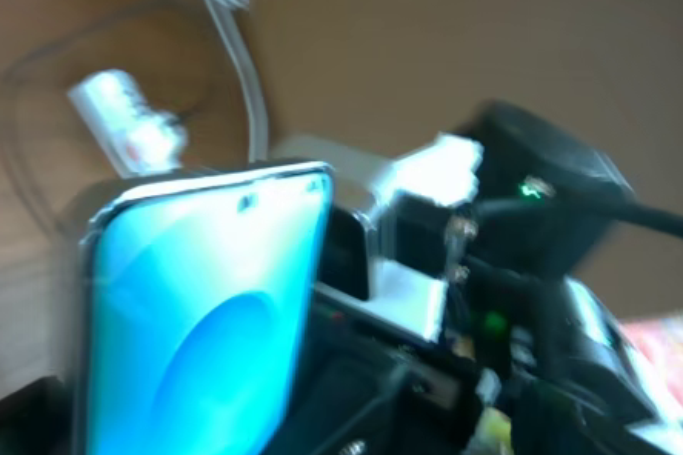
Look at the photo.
Relative to where the jaws point in the wrist view, the phone is 0.033 m up.
To line up with the phone, the gripper must shift left.
